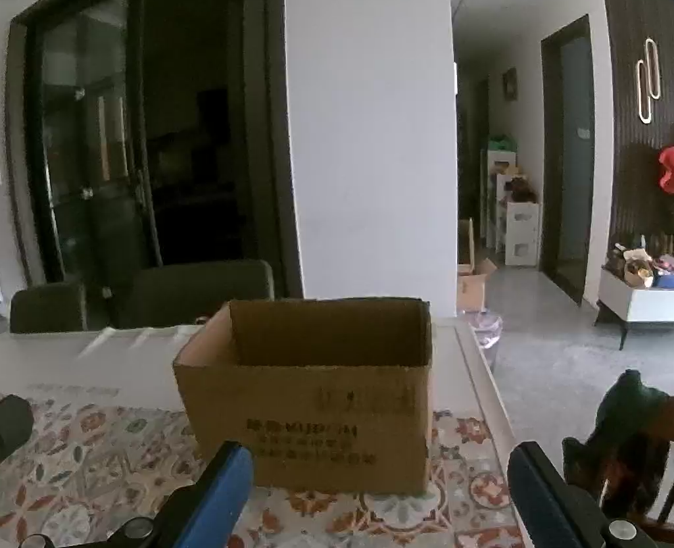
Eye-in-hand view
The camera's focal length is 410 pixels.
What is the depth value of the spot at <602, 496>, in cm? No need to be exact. I'd estimate 32 centimeters.
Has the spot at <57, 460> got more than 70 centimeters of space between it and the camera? No.
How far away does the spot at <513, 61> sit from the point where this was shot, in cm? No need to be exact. Roughly 351 centimeters from the viewpoint.
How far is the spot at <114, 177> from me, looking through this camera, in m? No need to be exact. 1.67 meters or so.
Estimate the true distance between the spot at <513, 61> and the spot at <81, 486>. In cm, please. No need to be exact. Estimated: 451 centimeters.
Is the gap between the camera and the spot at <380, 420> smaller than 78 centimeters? Yes.
